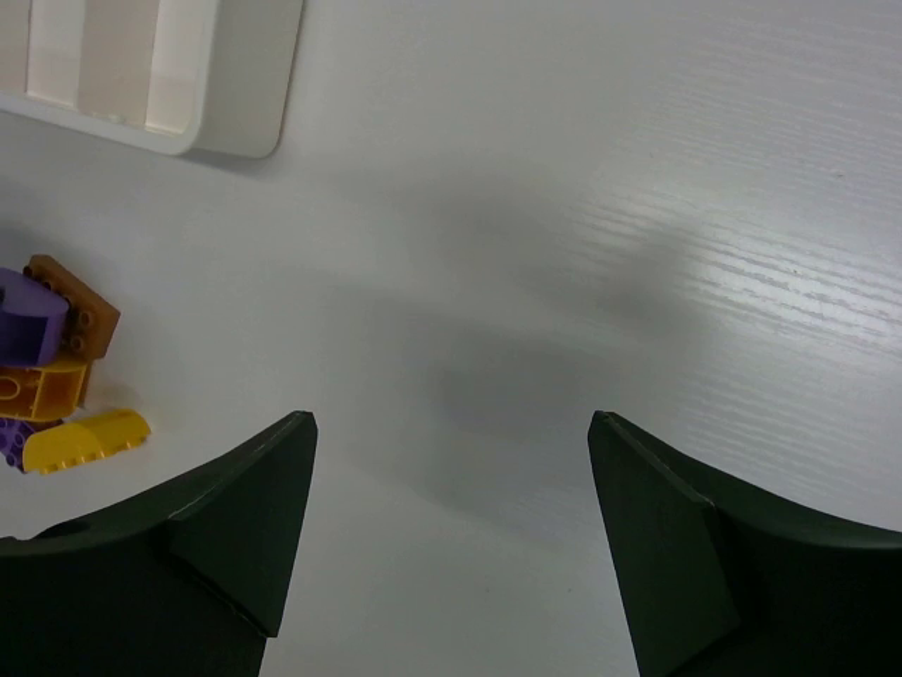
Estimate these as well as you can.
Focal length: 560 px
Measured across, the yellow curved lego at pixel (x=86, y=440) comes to 2 cm.
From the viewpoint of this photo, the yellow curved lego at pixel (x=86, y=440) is 29 cm away.
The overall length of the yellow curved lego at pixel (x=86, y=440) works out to 7 cm.
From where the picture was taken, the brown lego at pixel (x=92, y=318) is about 30 cm away.
